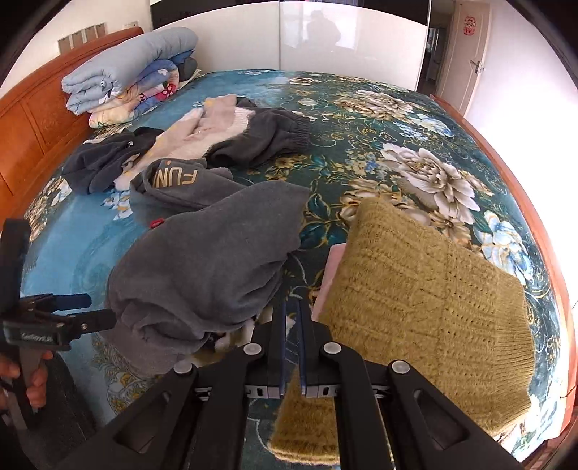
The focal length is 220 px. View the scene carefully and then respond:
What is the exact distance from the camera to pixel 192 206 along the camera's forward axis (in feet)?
0.872

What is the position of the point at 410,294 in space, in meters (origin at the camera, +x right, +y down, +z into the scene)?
(0.095, 0.035, 0.153)

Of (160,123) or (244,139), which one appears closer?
(244,139)

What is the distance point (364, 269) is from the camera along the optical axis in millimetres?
152

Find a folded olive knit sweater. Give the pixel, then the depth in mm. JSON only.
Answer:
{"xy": [415, 289], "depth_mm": 155}

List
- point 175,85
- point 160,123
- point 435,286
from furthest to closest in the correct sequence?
point 175,85, point 160,123, point 435,286

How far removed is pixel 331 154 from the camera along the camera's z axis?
0.461 metres

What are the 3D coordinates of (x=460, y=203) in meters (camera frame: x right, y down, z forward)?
(0.386, -0.103, 0.382)

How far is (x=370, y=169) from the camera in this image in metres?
0.433

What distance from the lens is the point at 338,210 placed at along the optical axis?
0.362 meters

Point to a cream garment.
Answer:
(202, 130)

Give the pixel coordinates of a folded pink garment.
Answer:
[334, 268]

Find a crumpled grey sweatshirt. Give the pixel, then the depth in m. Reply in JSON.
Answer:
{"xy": [206, 260], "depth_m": 0.218}

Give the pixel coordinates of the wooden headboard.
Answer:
(29, 119)

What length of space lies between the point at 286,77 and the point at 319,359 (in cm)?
126.2

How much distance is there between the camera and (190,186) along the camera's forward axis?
26.9cm

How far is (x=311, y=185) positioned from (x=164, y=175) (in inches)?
10.12

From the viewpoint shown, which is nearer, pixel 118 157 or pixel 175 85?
pixel 118 157

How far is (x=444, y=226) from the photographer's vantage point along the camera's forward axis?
13.66 inches

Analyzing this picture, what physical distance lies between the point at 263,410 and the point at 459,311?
0.737 ft

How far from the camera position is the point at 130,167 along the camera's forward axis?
16.84 inches

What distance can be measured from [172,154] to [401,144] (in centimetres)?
56.6
